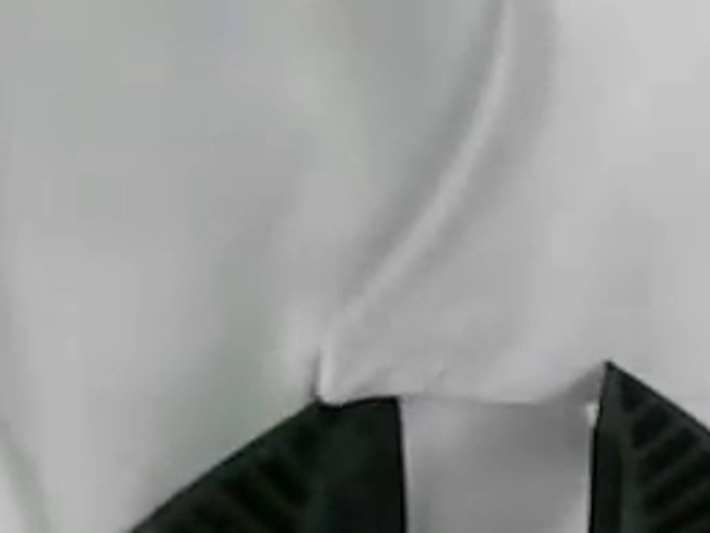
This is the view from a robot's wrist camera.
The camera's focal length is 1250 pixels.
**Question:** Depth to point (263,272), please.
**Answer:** 4.9 in.

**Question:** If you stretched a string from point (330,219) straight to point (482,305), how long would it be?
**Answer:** 0.7 in.

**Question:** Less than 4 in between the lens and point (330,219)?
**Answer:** No.

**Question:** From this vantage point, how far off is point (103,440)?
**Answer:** 4.9 in.

